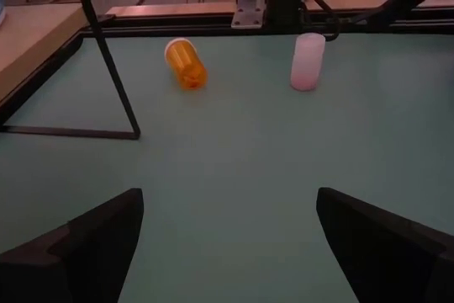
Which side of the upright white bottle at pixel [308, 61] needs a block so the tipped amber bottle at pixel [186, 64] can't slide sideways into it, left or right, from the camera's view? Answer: left
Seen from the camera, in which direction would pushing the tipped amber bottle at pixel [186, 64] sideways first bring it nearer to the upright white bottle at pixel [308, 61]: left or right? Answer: right
